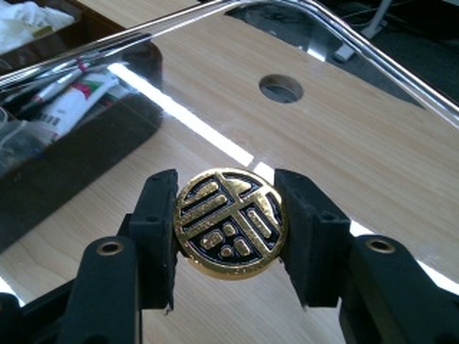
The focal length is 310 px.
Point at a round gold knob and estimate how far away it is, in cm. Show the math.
Pixel: (230, 217)
Endpoints: (230, 169), (230, 278)
Apparent size = 278 - 169 = 109 px
Actual size ≈ 3.3 cm
Depth = focal length * actual size / apparent size = 310 * 3.3 / 109 = 9.4 cm
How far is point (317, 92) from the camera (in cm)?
34.7
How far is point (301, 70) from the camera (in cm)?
36.9
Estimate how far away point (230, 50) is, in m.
0.385
